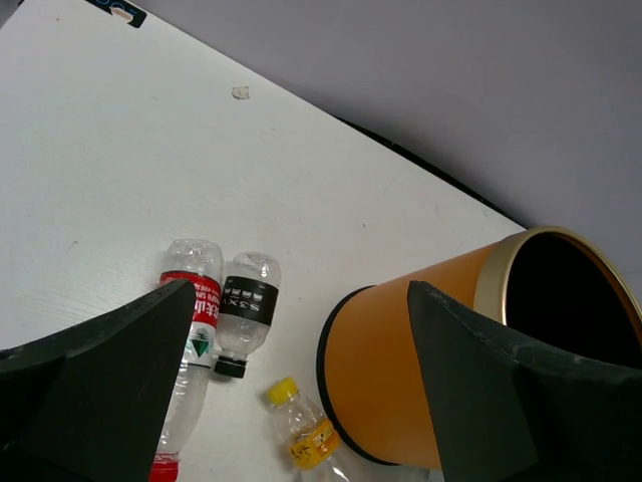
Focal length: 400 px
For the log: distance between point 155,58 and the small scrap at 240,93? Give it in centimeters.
11.9
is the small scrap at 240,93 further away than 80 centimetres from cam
Nope.
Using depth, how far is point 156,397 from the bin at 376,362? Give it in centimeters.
30.4
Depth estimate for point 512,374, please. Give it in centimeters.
7.1
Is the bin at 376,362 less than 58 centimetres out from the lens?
Yep.
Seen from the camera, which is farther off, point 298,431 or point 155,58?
point 155,58
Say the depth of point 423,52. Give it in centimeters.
54.8
